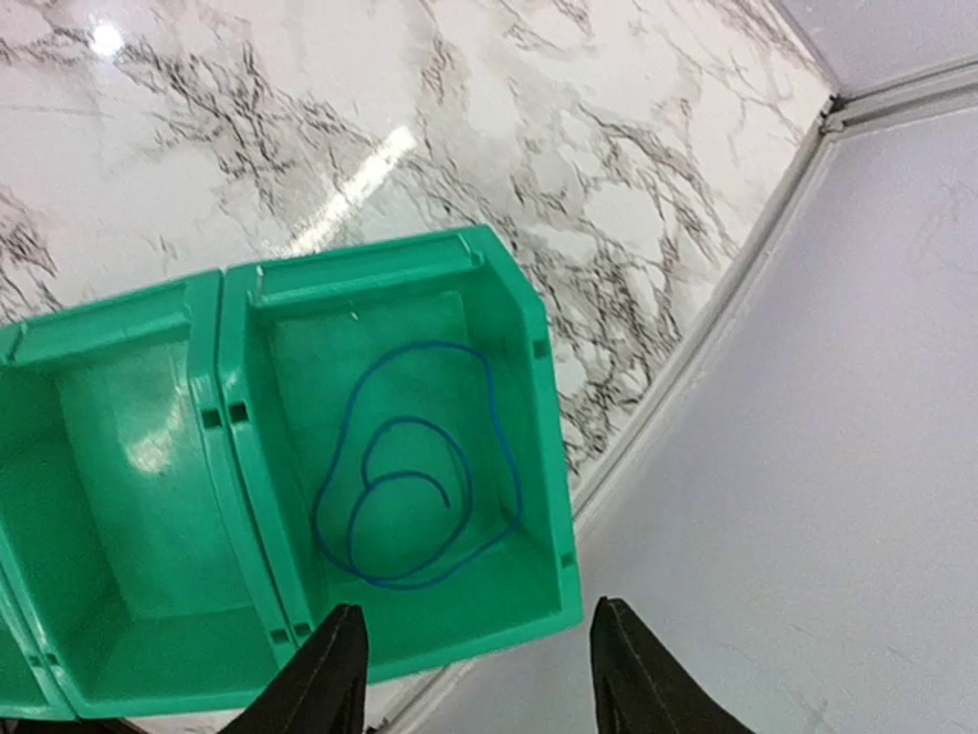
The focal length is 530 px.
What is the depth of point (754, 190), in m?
0.314
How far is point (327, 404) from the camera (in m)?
0.251
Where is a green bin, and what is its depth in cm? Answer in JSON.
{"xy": [310, 321], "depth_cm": 24.6}
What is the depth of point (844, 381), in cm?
24.7
